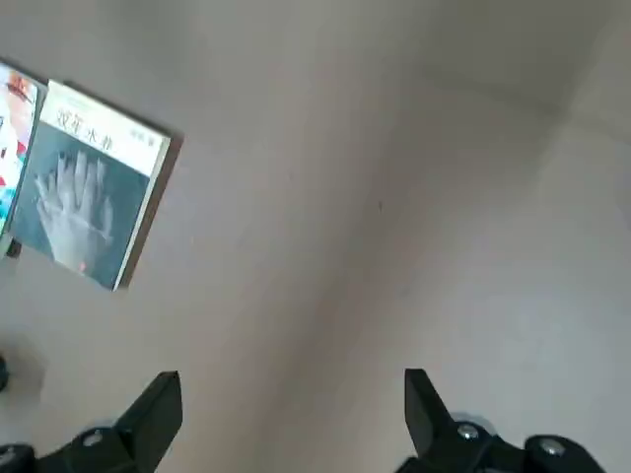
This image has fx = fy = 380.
<question>I want to know how far the spot at (475, 73) is from the camera.
1. 20.9 centimeters 2. 37.8 centimeters 3. 11.6 centimeters</question>
<answer>2. 37.8 centimeters</answer>
<question>How far into the scene is the dark book at (94, 185), counting from the camera?
1. 45.9 centimeters 2. 65.7 centimeters</question>
<answer>1. 45.9 centimeters</answer>
<question>Please report the distance between the lens and the spot at (547, 354).
1. 40.7 centimeters 2. 20.4 centimeters</question>
<answer>1. 40.7 centimeters</answer>
<question>I want the one farther from the camera, the spot at (187, 381) or the spot at (412, 282).
1. the spot at (187, 381) 2. the spot at (412, 282)</question>
<answer>1. the spot at (187, 381)</answer>
